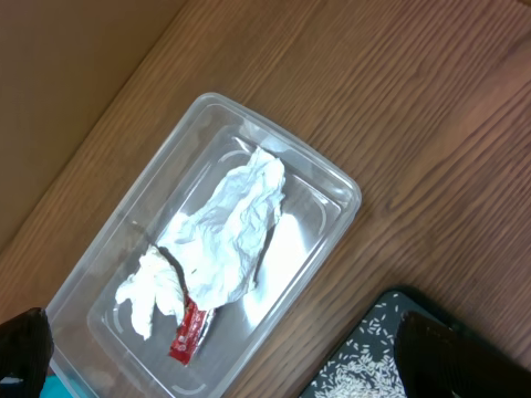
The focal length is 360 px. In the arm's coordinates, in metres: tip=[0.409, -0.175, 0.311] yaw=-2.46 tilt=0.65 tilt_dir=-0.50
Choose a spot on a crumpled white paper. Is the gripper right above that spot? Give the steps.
Crumpled white paper: at (225, 226)
Where the gripper would land: (302, 274)
Offset right in the picture: about -0.075 m
Offset up in the picture: about 0.050 m
Picture right, in the arm's axes = (cos(yaw), sin(yaw)) = (cos(-2.46), sin(-2.46)) = (-0.777, -0.630)
Picture up, in the arm's axes = (-sin(yaw), cos(yaw)) = (0.630, -0.777)
Move = offset right * picture right + offset up * picture up = -0.075 * (-0.777, -0.630) + 0.050 * (0.630, -0.777) = (0.090, 0.008) m
New position = tip + move = (0.409, -0.175) + (0.090, 0.008) = (0.499, -0.167) m
Length of the move = sqrt(0.090^2 + 0.008^2) = 0.090 m
Lined up (within 0.02 m)? 0.090 >= 0.02, so no
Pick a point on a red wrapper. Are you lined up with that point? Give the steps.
Red wrapper: at (189, 332)
Where the gripper would land: (302, 274)
Offset right in the picture: about -0.118 m
Offset up in the picture: about -0.061 m
Picture right, in the arm's axes = (cos(yaw), sin(yaw)) = (cos(-2.46), sin(-2.46)) = (-0.777, -0.630)
Picture up, in the arm's axes = (-sin(yaw), cos(yaw)) = (0.630, -0.777)
Move = offset right * picture right + offset up * picture up = -0.118 * (-0.777, -0.630) + (-0.061) * (0.630, -0.777) = (0.053, 0.122) m
New position = tip + move = (0.409, -0.175) + (0.053, 0.122) = (0.462, -0.053) m
Length of the move = sqrt(0.053^2 + 0.122^2) = 0.133 m
Lined up (within 0.02 m)? 0.133 >= 0.02, so no
